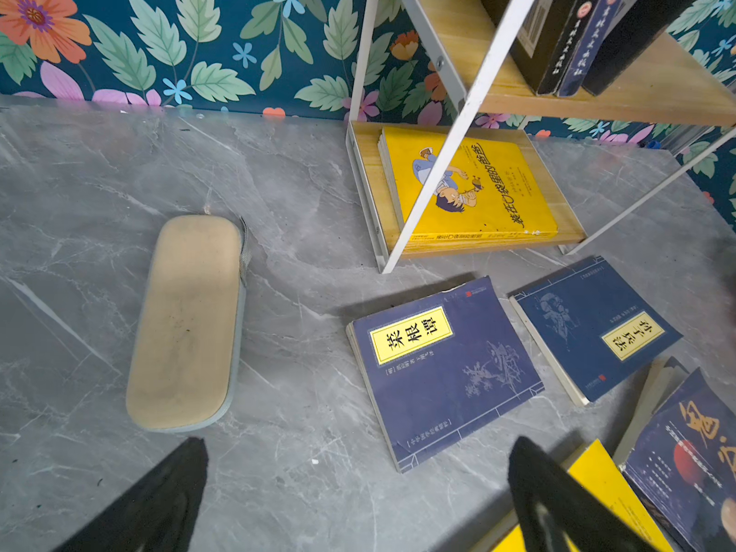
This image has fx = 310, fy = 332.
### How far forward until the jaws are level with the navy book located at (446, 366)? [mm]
179 mm ahead.

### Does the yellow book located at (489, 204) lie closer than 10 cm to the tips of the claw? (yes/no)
No

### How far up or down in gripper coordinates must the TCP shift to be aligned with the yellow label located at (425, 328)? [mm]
It's 98 mm down in the gripper's frame.

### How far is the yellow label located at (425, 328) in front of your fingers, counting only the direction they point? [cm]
Approximately 20.1 cm.

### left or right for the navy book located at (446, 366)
I'd say right.

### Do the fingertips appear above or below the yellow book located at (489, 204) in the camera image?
In the camera image, the fingertips are below the yellow book located at (489, 204).

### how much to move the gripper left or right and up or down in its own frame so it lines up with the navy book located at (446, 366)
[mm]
Shift 91 mm to the right and 126 mm down.

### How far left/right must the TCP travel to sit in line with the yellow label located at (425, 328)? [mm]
Maybe 71 mm to the right.

